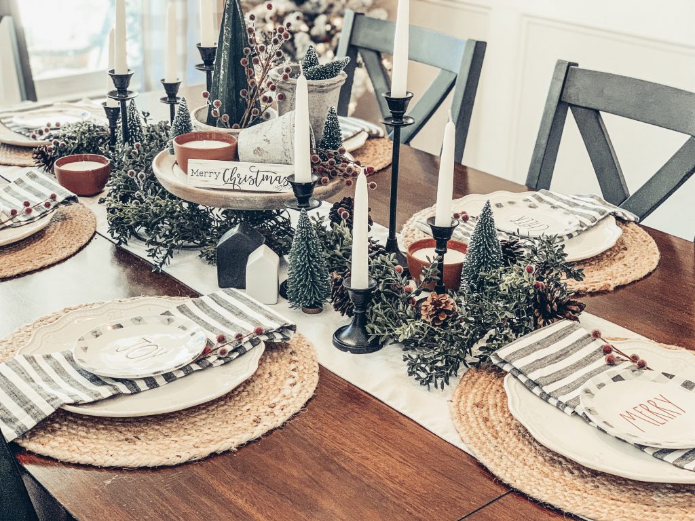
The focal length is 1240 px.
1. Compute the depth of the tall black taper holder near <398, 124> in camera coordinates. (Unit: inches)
Approximately 65.0 inches.
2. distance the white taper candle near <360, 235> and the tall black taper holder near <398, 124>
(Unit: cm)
It's about 19.4 centimetres.
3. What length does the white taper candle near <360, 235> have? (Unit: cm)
About 14.7 centimetres, I think.
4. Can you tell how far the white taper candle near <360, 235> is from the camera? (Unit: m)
I'd say 1.539 metres.
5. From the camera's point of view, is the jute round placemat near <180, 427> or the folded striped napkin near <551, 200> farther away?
The folded striped napkin is deeper.
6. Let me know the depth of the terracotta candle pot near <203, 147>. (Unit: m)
1.816 metres, roughly.
